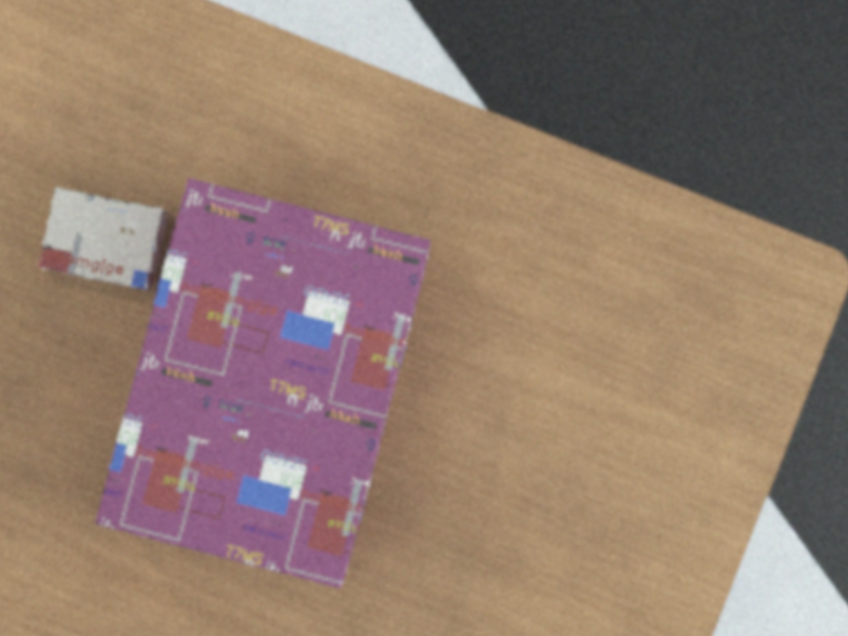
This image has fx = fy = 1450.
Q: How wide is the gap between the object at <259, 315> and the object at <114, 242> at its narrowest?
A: 1.4 cm
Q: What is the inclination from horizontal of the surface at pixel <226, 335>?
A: 0°
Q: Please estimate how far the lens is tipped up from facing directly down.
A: 3°
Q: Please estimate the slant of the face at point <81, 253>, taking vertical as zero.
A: 90°
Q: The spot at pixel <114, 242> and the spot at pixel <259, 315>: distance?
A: 9.3 cm
